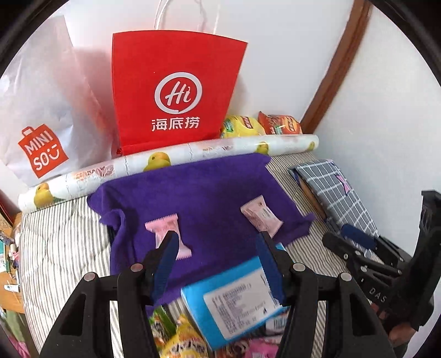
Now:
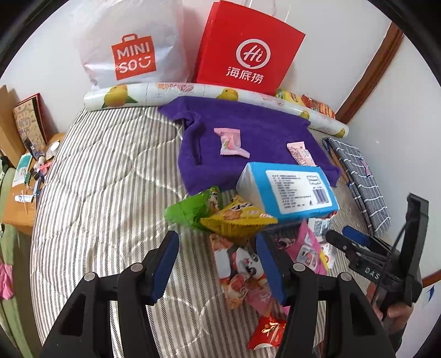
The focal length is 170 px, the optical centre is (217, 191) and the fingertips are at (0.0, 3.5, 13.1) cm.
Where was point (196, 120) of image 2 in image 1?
[122, 222]
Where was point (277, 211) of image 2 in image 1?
[222, 339]
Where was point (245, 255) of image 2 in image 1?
out of view
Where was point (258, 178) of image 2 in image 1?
[193, 310]
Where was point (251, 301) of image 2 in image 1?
out of view
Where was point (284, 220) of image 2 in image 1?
[230, 342]
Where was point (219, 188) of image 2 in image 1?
[164, 305]
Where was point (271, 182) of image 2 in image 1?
[210, 310]
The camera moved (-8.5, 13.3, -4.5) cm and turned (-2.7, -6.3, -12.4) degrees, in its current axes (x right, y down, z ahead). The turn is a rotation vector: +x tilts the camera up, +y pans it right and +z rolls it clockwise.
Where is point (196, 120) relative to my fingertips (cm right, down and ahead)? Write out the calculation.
In image 1: (122, 222)
Lens distortion: too large to triangulate
Estimated depth ≈ 27.5 cm
Right of the camera ≈ -3.6 cm
Down from the camera ≈ -12.3 cm
Offset = (right, down, depth) - fingertips = (-3.6, -12.3, 27.5) - (0.0, 3.5, 13.1) = (-3.6, -15.8, 14.4) cm
Between the fingers? no
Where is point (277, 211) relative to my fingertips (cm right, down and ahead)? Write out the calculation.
In image 1: (222, 339)
Lens distortion: too large to triangulate
Estimated depth ≈ 18.7 cm
Right of the camera ≈ 7.0 cm
Down from the camera ≈ 2.4 cm
Offset = (right, down, depth) - fingertips = (7.0, 2.4, 18.7) - (0.0, 3.5, 13.1) = (7.0, -1.1, 5.6) cm
Between the fingers? no
